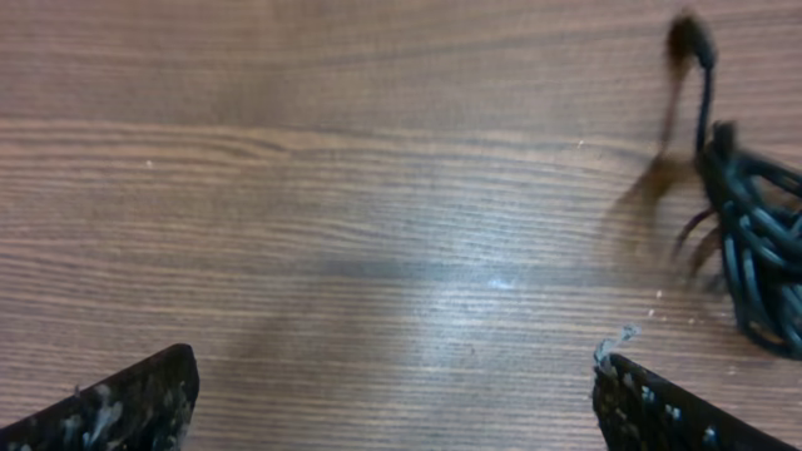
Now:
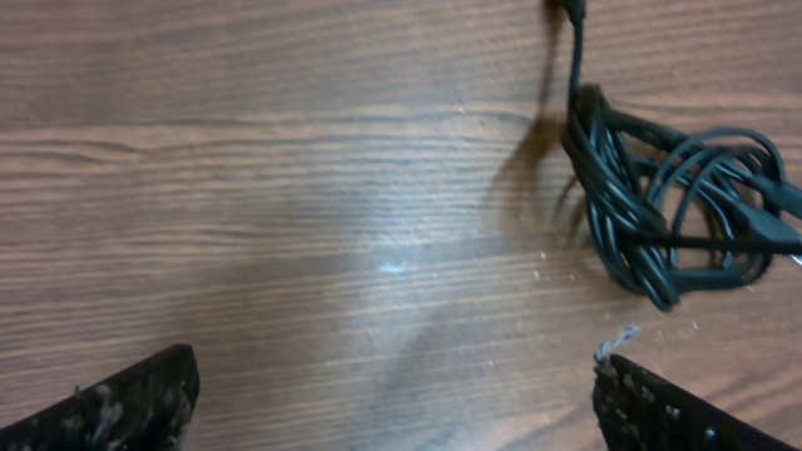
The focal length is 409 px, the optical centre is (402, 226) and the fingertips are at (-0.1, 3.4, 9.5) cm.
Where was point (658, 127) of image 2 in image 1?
[798, 172]
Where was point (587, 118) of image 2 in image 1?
[723, 150]
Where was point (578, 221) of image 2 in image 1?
[701, 263]
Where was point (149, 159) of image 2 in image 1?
[296, 158]
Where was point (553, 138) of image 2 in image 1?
[674, 178]
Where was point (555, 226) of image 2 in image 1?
[674, 265]
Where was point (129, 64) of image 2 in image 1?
[292, 80]
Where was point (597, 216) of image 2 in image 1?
[732, 248]
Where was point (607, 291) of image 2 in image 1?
[732, 343]
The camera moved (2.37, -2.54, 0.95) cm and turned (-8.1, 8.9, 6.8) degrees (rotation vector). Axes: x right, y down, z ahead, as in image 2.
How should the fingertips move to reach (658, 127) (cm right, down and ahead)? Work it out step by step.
Same point in image 1: (798, 172)
Lens distortion: small
Without the rotation = (798, 172) rotated by (8.1, -8.9, -6.8) degrees = (690, 83)
Shift in y = 83 - 127 = -44 px
Pixels from centre = 83 - 226 = -143 px
Depth = (focal length * move down - pixels from centre * move ahead) / shift = (409 * (-2.54) - (-143) * 0.95) / (-44) = (-1038.86 - (-135.85)) / (-44) = -903.01 / (-44) = 20.5 cm
Right of the camera ~ 13.0 cm
Down from the camera ~ -5.0 cm
From the fingertips = (right, down, depth) - fingertips = (13.0, -5.0, 20.5) - (-0.1, 3.4, 9.5) = (13.1, -8.4, 11.0) cm
Would the fingertips close on that exact spot? no
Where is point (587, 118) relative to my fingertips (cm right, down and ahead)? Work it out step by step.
Same point in image 1: (723, 150)
Lens distortion: small
Without the rotation = (723, 150) rotated by (8.1, -8.9, -6.8) degrees = (628, 67)
Shift in y = 67 - 118 = -51 px
Pixels from centre = 67 - 226 = -159 px
Depth = (focal length * move down - pixels from centre * move ahead) / shift = (409 * (-2.54) - (-159) * 0.95) / (-51) = (-1038.86 - (-151.05)) / (-51) = -887.81 / (-51) = 17.4 cm
Right of the camera = (x - centre x) * depth / focal length = (587 - 402) * 17.4 / 409 = 7.9 cm
Down from the camera = (y - centre y) * depth / focal length = (118 - 226) * 17.4 / 409 = -4.6 cm
From the fingertips = (right, down, depth) - fingertips = (7.9, -4.6, 17.4) - (-0.1, 3.4, 9.5) = (8.0, -8.0, 7.9) cm
Would the fingertips close on that exact spot? no
